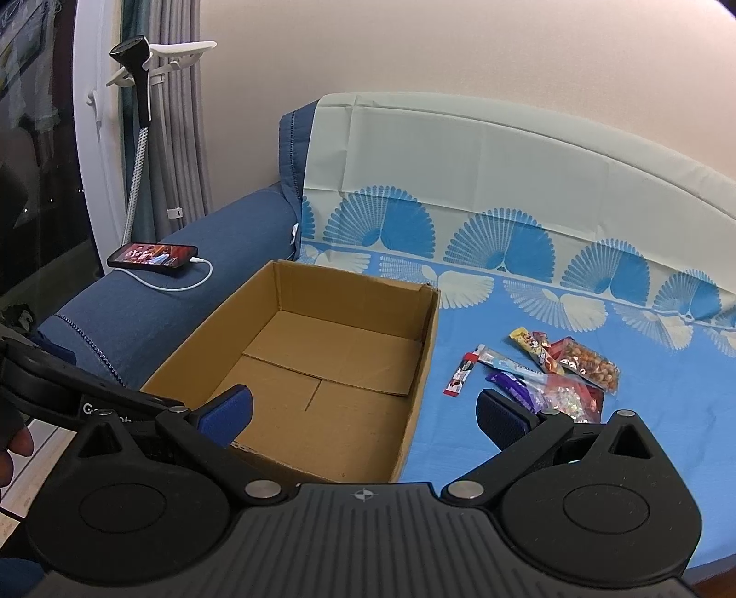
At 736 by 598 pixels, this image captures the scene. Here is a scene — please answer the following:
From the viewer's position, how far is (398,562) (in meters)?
0.039

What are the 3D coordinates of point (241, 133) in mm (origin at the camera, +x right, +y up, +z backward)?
(-399, 570, -965)

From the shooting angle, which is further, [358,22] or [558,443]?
[358,22]

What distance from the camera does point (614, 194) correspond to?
2.021 ft

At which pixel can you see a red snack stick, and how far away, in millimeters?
(458, 380), 505 millimeters

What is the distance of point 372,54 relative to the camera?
0.748 metres

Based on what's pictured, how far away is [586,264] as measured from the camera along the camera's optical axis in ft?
2.271

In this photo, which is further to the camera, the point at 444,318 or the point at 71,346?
the point at 444,318

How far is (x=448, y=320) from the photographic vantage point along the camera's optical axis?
63.9cm

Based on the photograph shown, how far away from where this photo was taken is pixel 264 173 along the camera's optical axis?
102.0 cm

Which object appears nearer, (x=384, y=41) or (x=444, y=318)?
(x=444, y=318)

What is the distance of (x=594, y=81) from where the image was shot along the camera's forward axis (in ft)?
1.987

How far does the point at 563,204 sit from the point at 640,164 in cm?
25.1

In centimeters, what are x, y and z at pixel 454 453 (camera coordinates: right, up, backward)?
(11.3, -18.2, -39.5)

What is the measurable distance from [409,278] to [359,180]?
0.255 meters

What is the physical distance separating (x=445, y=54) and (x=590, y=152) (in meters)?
0.441

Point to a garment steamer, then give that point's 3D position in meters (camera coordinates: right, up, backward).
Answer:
(138, 60), at (-0.542, 0.595, -0.524)

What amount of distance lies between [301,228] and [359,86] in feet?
1.443

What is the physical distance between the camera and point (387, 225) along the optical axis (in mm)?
783
